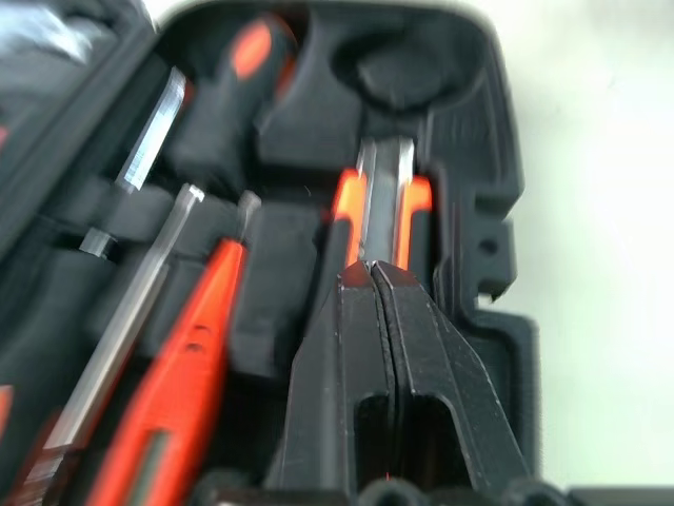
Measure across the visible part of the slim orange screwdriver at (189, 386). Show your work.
Physical size: about 1.8 cm
Endpoints: (149, 368), (220, 400)
Size in pixels = sqrt((220 - 149)^2 + (400 - 368)^2) = 78 px
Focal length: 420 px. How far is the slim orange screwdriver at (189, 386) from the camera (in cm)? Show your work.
Depth = focal length * physical size / size in pixels = 420 * 1.8 / 78 = 9.7 cm
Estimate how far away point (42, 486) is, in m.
0.088
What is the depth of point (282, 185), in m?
0.144
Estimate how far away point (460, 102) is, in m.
0.140
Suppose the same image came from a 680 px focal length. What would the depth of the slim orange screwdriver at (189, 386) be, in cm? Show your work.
Depth = focal length * physical size / size in pixels = 680 * 1.8 / 78 = 15.7 cm
